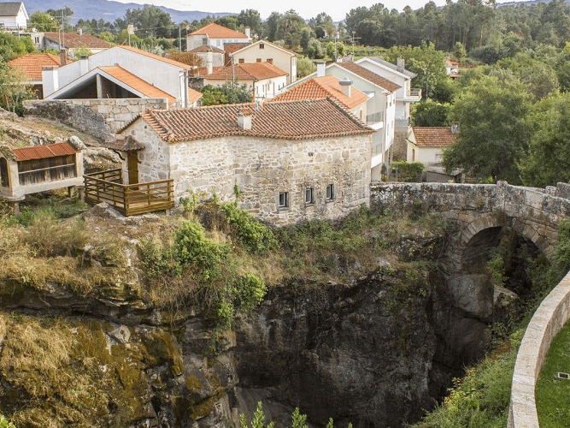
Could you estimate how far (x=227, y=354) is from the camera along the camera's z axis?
21363 millimetres

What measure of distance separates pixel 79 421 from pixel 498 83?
36.2 m

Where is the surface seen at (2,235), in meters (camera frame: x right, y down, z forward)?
(-7.60, 0.59, 17.86)

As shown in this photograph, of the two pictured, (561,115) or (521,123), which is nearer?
(561,115)

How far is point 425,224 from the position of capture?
2597cm

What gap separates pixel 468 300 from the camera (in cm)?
2652

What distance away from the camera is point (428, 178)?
43781 mm

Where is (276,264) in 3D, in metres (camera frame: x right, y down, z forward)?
(-0.29, 1.76, 22.84)

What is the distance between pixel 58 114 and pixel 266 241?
13.3 meters

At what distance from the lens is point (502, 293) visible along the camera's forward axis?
999 inches

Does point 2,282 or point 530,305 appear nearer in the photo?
point 2,282

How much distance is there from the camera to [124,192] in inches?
820

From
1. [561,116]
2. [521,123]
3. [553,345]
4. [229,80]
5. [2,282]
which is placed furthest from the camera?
[229,80]

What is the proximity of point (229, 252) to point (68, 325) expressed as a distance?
18.0ft

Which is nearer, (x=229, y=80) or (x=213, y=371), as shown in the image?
(x=213, y=371)

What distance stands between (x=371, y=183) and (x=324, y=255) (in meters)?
4.83

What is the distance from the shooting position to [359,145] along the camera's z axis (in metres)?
25.3

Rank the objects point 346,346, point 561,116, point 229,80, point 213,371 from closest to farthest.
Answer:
point 213,371 → point 346,346 → point 561,116 → point 229,80

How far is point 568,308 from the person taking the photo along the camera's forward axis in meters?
13.8

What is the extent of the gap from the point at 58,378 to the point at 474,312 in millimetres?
16406

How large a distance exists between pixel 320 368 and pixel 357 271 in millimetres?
3816

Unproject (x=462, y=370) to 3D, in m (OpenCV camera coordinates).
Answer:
(7.05, 6.18, 25.92)

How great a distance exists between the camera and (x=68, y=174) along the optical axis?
2276 centimetres
